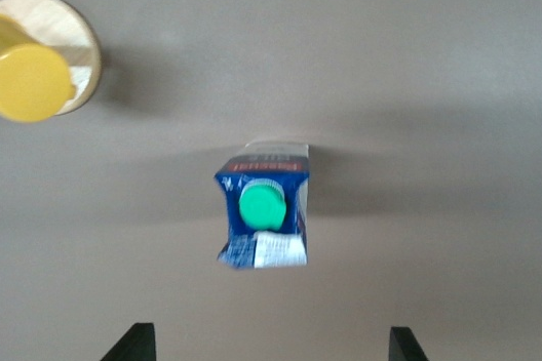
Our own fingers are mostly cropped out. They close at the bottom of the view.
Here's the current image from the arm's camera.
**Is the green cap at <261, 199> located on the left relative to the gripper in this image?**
Yep

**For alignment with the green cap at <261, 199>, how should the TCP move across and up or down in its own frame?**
0.016 metres left, 0.051 metres up

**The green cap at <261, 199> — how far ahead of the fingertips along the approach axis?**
0.126 metres

